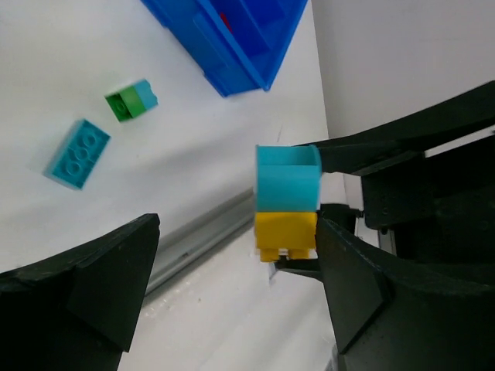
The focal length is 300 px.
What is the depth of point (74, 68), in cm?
30.6
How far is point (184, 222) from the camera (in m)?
0.423
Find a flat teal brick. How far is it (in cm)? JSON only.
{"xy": [78, 153], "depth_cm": 29.6}
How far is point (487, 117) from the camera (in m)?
0.149
